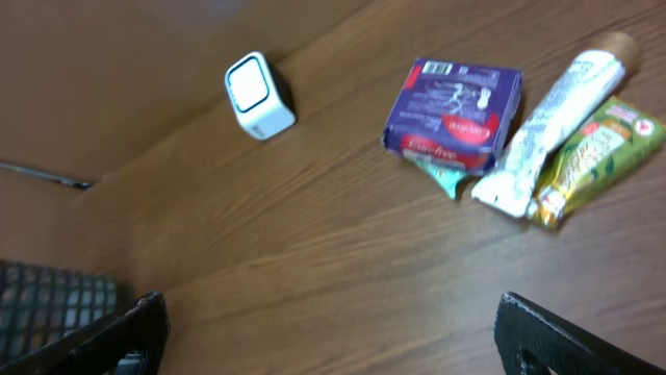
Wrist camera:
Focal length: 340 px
hmm, the purple-and-red Carefree pack @ x=456, y=103... left of my hand or right?
=> right
Tell me how far into the scene the purple-and-red Carefree pack @ x=456, y=103 sits, measured from the camera.
=> 37.3 centimetres
